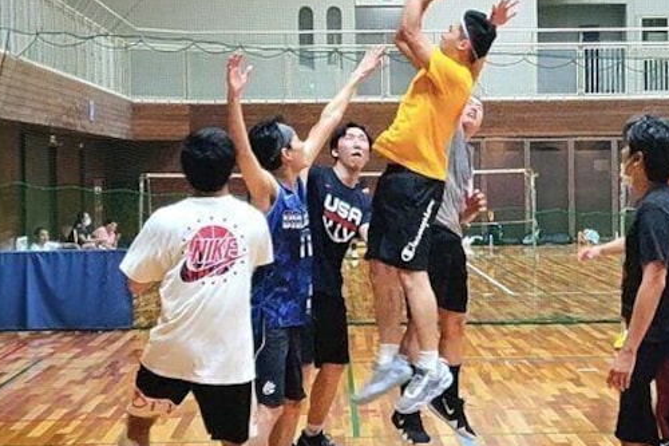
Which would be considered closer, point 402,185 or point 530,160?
point 402,185

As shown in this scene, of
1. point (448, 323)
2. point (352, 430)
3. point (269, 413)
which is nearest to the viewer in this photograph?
point (269, 413)

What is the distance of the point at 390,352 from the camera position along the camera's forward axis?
4.97m

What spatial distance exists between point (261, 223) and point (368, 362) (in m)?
5.64

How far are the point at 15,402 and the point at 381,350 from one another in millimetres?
4177

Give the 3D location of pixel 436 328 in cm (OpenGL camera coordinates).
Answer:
(50, -51, -507)

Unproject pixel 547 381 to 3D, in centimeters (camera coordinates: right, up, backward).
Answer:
(177, -131, -870)

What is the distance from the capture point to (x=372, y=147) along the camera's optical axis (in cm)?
552

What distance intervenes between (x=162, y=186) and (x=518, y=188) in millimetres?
8225

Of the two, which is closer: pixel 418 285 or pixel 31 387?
pixel 418 285

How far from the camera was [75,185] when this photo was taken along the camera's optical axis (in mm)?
18029

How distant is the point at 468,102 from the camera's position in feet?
17.3

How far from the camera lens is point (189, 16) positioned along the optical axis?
23.6m

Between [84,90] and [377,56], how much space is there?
12.8 metres

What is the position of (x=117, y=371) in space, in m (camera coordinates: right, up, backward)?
(-1.95, -1.33, -9.30)

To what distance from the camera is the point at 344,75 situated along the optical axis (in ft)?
69.3

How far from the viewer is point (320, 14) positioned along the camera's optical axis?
24.1 meters

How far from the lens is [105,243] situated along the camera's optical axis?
1298cm

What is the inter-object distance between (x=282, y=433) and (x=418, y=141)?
5.45ft

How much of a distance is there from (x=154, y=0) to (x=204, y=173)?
66.3 ft

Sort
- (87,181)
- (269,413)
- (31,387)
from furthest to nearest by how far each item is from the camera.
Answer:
(87,181), (31,387), (269,413)

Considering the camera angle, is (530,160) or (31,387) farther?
(530,160)

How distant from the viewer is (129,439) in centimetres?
452
